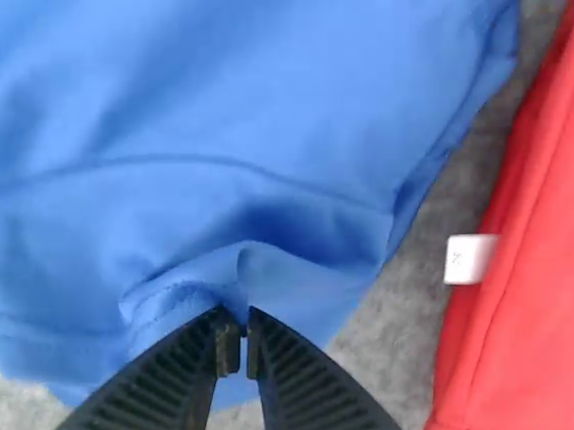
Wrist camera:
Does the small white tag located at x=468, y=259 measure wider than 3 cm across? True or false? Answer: false
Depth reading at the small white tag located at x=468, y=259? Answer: 14.3 cm
